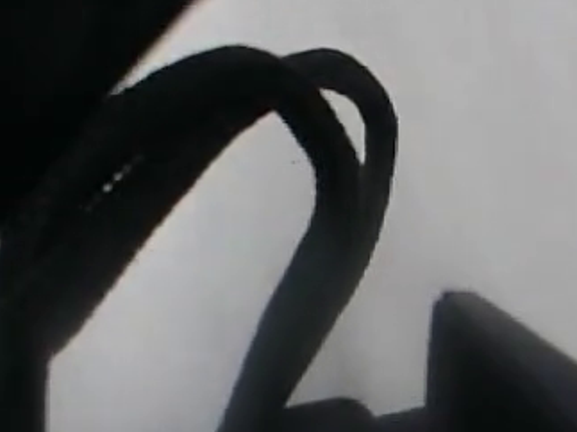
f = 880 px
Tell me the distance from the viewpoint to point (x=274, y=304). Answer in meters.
about 0.262 m

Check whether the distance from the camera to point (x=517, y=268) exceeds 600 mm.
no

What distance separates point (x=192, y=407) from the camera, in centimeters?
about 24.0 cm

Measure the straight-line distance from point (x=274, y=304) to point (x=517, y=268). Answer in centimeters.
about 7.7 cm

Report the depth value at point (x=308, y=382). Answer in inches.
about 9.8 in

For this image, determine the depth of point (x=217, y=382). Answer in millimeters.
about 245 mm

